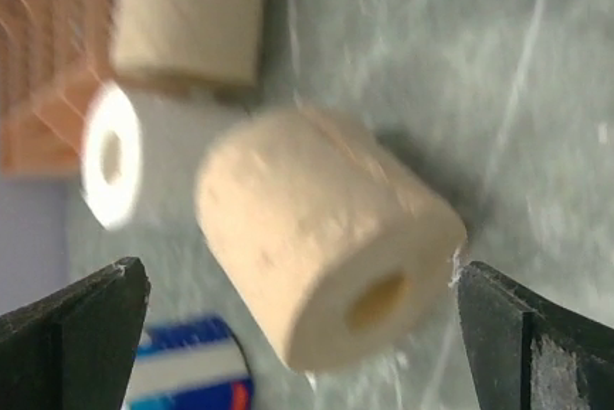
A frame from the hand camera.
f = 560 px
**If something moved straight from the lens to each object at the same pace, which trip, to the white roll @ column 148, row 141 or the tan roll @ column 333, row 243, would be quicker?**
the tan roll

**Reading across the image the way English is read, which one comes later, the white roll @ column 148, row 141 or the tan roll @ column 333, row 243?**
the tan roll

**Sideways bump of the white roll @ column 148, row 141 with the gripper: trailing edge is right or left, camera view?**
right

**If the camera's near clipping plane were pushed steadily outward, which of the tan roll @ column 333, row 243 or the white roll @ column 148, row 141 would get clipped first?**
the tan roll

